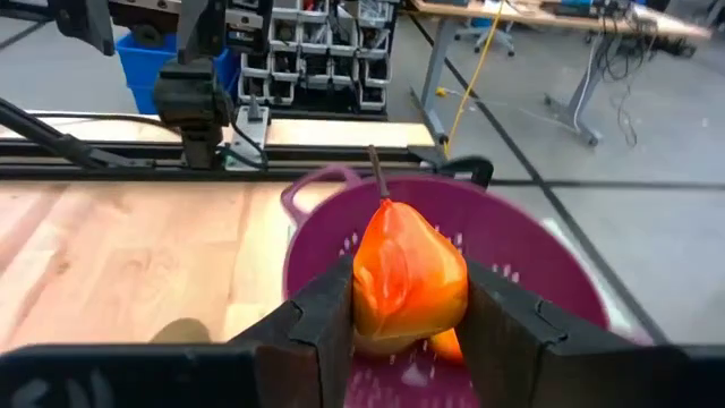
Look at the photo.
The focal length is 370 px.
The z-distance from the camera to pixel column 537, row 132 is 2678 millimeters.
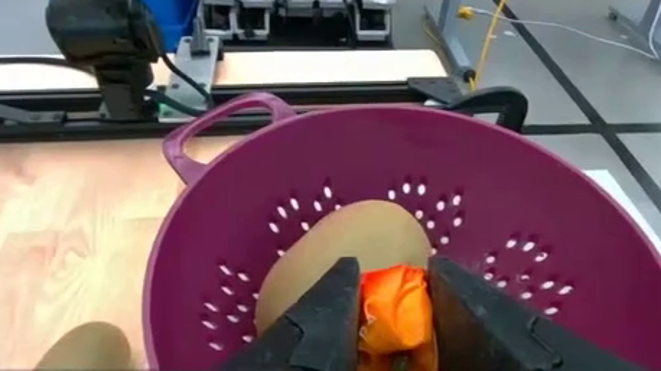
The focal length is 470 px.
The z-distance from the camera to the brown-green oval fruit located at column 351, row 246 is 158 millimeters.
